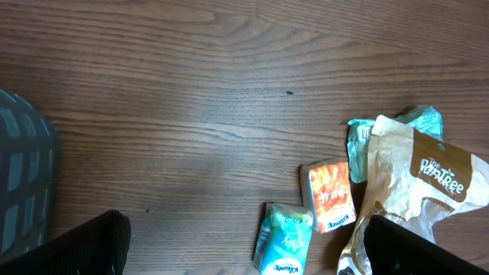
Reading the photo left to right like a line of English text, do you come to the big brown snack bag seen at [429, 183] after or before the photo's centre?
After
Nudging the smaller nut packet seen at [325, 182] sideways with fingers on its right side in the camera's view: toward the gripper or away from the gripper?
Toward the gripper
